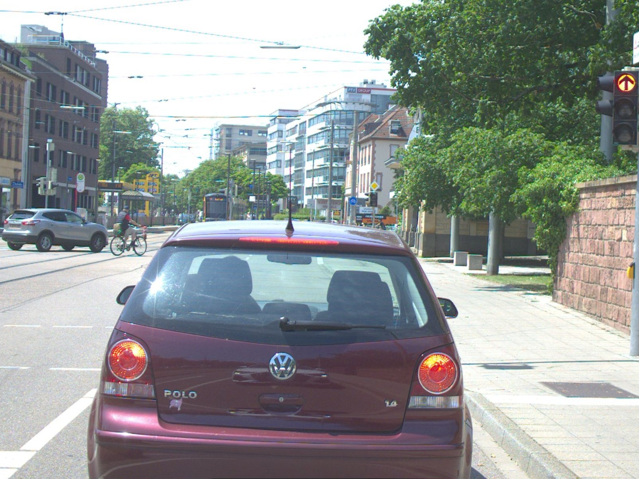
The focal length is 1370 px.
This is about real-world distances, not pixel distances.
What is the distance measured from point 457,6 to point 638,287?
9.50 meters

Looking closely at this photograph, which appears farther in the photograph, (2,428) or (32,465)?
(2,428)

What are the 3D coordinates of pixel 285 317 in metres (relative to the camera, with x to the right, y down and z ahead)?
(-0.14, 0.33, 5.78)

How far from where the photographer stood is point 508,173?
39.0 metres

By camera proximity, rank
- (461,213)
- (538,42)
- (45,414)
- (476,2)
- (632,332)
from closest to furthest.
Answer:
(45,414) → (632,332) → (476,2) → (538,42) → (461,213)

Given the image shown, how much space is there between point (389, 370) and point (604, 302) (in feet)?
51.3

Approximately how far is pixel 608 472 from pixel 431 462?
2.79 metres

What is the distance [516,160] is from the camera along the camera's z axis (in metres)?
39.2

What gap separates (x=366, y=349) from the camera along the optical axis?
531cm

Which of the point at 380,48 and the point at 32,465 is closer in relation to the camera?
the point at 32,465

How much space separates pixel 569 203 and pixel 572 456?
14.4 meters

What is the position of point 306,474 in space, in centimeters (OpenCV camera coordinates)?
(-5, 91, 533)

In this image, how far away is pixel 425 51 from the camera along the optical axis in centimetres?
2654

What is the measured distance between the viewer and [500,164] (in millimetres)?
39794

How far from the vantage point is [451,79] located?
28.4m

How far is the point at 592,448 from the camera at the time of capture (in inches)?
346

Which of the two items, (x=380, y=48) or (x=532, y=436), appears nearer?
(x=532, y=436)

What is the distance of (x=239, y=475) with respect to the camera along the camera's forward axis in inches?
205

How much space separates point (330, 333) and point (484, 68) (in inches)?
844

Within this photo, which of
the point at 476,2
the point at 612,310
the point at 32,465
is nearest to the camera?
the point at 32,465

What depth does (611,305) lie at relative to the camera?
65.7 ft

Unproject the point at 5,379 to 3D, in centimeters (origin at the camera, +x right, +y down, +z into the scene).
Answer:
(-274, 121, 1198)

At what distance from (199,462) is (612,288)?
15.4m
